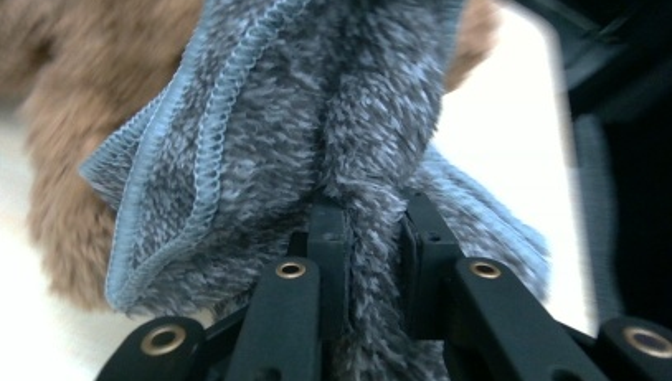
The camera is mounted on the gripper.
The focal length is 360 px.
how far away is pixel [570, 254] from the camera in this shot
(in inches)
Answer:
10.5
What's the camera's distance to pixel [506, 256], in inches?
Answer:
3.8
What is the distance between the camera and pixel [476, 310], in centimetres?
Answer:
5.9
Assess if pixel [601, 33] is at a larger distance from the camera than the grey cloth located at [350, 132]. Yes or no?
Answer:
Yes.
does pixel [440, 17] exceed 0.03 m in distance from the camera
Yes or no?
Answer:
Yes.
